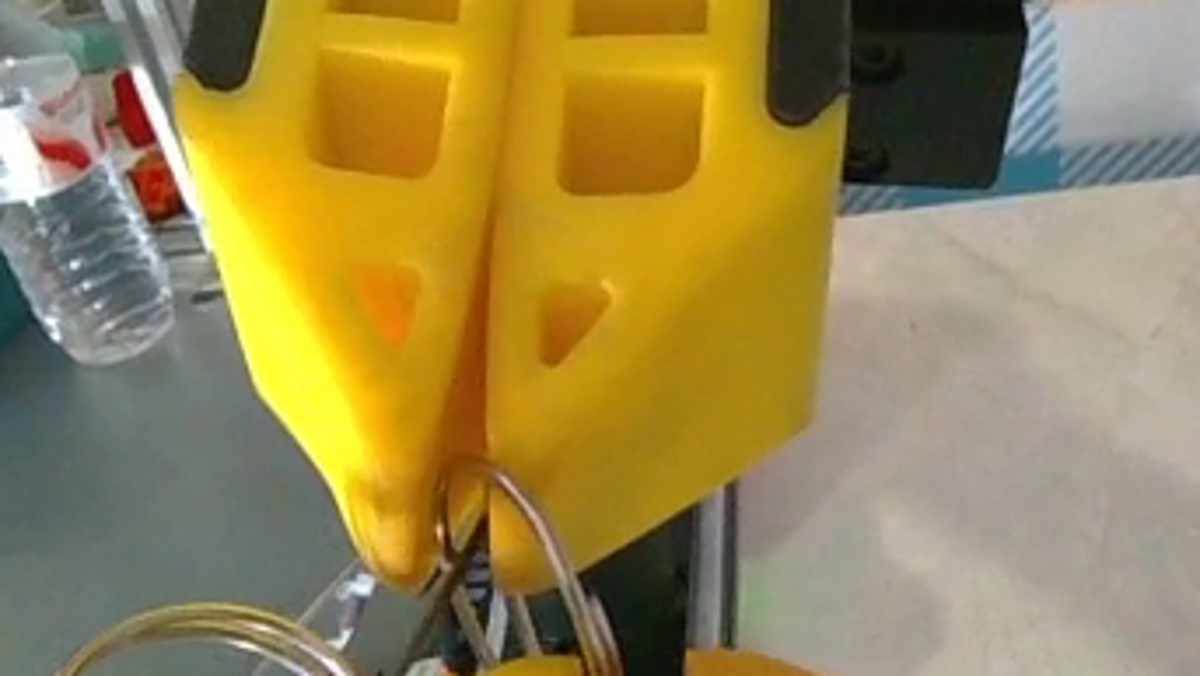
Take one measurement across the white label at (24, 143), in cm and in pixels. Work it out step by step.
Actual size: about 4.4 cm
Edge pixels: (14, 111), (42, 197)
Size in the image = sqrt((42 - 14)^2 + (197 - 111)^2) = 90 px
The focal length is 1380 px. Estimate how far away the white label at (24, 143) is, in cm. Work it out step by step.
Depth = focal length * actual size / size in the image = 1380 * 4.4 / 90 = 67.5 cm
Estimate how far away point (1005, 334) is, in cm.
61.6
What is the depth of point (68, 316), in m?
0.712
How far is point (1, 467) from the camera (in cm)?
67.5
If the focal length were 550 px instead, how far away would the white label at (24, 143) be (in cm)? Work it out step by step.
Depth = focal length * actual size / size in the image = 550 * 4.4 / 90 = 26.9 cm
